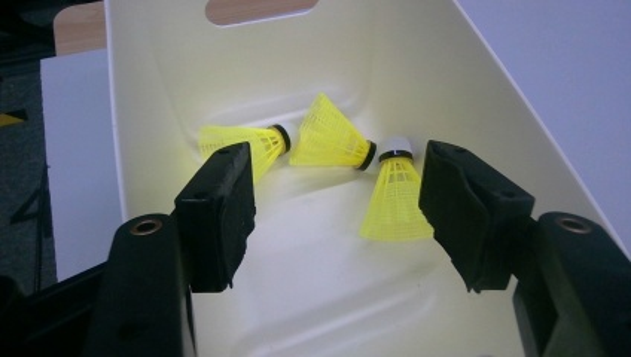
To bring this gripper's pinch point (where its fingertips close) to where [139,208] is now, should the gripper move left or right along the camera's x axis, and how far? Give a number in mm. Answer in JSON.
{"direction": "left", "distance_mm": 76}

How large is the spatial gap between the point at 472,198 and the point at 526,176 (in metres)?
0.107

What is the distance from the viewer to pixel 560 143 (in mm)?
329

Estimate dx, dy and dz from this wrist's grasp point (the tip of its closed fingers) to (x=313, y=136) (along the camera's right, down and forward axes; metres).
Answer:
(-0.007, -0.030, 0.155)

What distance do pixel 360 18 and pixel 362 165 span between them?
0.118 m

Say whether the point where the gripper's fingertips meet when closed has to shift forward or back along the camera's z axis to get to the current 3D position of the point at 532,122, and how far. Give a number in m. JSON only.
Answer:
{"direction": "forward", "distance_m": 0.044}

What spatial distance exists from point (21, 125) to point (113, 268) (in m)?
1.299

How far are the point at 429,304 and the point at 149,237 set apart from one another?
235 mm

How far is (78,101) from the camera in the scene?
11.94 inches

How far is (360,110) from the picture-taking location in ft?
1.034

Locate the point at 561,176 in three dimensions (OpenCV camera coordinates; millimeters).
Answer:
(111, -1, 144)

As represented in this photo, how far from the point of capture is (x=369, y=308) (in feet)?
0.807

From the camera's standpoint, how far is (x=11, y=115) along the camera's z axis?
1.010 m

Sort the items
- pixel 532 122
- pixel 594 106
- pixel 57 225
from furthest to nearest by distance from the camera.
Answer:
1. pixel 594 106
2. pixel 57 225
3. pixel 532 122

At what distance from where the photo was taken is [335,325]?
0.787 feet

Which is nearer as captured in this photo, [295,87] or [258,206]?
[258,206]

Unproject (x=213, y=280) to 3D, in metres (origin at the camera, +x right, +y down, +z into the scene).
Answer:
(-0.025, 0.025, 0.078)

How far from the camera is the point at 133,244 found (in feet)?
0.221

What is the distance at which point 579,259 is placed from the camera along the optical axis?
6.1 centimetres

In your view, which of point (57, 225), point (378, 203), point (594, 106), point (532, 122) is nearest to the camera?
point (532, 122)

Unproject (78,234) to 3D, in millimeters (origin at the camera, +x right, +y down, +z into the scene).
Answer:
(-189, 44, 255)

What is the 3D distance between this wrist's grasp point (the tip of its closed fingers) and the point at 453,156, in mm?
38

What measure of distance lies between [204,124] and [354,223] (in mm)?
159

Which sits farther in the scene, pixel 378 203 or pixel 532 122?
pixel 378 203

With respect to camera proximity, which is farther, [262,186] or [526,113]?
[262,186]

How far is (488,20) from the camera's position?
39.5cm

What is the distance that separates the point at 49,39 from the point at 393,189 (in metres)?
1.318
